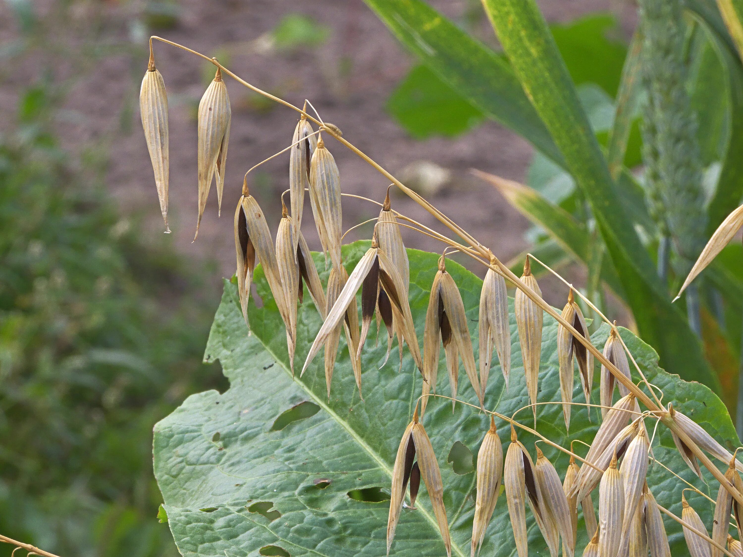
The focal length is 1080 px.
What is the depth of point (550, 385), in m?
0.186
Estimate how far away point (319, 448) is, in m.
0.195
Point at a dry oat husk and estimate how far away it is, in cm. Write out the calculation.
Location: (156, 131)
Edges: (150, 52), (166, 232)
Span in the image = √((166 - 150)² + (232 - 52)²) = 181 px
Physical span ≈ 2.6 cm
Depth = focal length · physical span / span in the image = 1080 · 2.6 / 181 = 15.5 cm
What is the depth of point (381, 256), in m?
0.152
